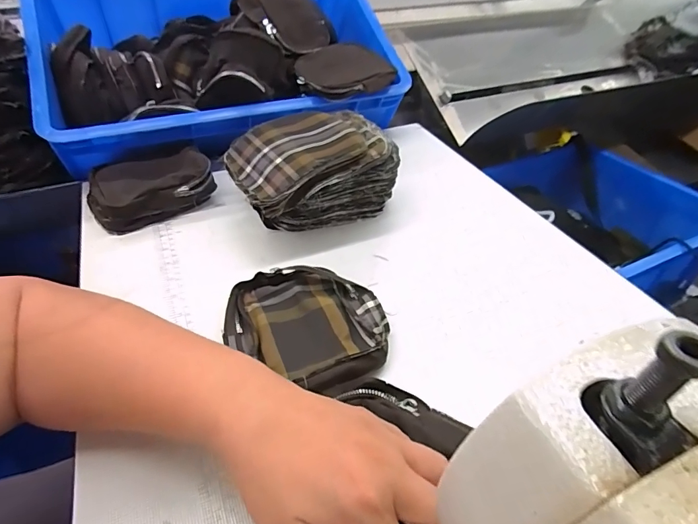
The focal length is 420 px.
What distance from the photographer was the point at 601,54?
3.651ft

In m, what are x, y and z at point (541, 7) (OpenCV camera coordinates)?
(0.541, -0.721, 1.199)

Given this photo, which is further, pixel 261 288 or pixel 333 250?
pixel 333 250

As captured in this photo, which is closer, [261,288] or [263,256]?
[261,288]

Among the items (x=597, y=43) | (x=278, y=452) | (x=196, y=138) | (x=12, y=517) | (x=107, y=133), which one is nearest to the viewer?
(x=278, y=452)

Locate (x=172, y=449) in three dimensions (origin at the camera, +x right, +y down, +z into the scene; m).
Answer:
(-0.128, 0.134, 0.294)

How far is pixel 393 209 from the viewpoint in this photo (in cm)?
52.3

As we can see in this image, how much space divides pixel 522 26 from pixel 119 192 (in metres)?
1.175

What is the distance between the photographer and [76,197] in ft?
1.808

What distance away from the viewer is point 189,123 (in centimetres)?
52.4

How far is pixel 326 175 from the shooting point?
42.0 centimetres

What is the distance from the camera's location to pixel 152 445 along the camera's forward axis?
0.297 m

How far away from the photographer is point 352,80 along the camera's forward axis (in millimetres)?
589

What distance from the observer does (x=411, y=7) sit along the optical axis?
1054mm

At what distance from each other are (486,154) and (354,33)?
0.392 metres

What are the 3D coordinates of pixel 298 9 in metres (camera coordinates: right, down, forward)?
(-0.082, -0.402, 0.643)

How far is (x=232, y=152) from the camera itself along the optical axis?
18.38 inches

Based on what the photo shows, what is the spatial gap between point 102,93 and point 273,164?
1.068ft

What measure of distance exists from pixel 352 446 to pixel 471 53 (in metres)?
0.985

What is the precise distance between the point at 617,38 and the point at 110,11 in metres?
1.221

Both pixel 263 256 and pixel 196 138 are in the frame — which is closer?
pixel 263 256

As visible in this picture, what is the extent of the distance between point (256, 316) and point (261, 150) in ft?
0.610

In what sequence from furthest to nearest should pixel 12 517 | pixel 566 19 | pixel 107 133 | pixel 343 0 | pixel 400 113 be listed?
pixel 566 19 → pixel 400 113 → pixel 343 0 → pixel 107 133 → pixel 12 517
